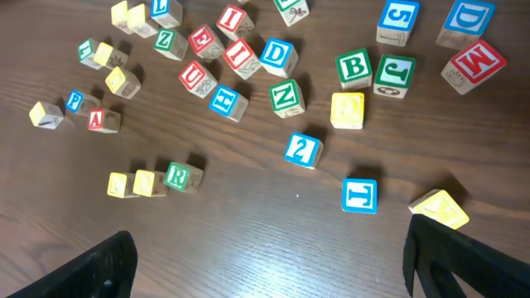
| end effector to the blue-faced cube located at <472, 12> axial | 19.0 centimetres |
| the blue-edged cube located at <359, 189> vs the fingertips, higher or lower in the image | higher |
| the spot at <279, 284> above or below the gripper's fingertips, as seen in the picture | below |
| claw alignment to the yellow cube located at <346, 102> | right: 8.0 centimetres, then up: 0.3 centimetres |
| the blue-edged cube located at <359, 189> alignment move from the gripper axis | right: 8.8 centimetres, then down: 6.6 centimetres |
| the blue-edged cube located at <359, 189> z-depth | 24.6 centimetres |
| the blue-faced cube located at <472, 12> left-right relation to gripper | right |
